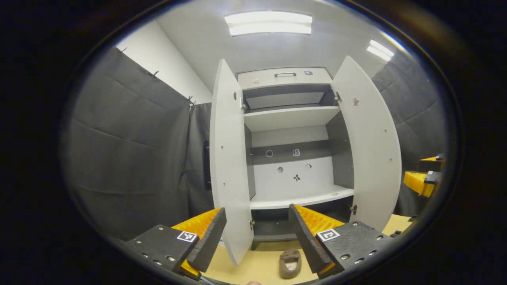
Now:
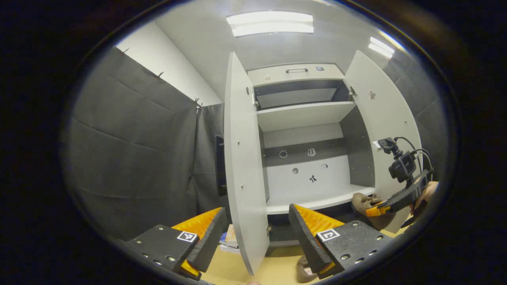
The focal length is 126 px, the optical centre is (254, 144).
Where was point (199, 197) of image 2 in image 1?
[190, 192]
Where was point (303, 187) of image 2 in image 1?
[287, 185]
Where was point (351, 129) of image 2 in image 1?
[336, 132]
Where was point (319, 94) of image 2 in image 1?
[307, 97]
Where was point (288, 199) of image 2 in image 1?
[273, 196]
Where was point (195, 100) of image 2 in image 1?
[189, 98]
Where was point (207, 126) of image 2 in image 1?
[199, 124]
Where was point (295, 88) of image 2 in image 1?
[283, 91]
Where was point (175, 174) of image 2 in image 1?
[168, 171]
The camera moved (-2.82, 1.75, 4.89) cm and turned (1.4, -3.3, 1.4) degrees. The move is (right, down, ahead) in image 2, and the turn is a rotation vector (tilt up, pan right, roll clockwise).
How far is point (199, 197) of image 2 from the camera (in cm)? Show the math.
In image 1: (190, 192)
Lens distortion: too large to triangulate
Depth by eye ≈ 100.7 cm
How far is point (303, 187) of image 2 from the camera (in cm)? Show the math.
In image 1: (287, 185)
Lens distortion: too large to triangulate
Depth by eye ≈ 64.0 cm
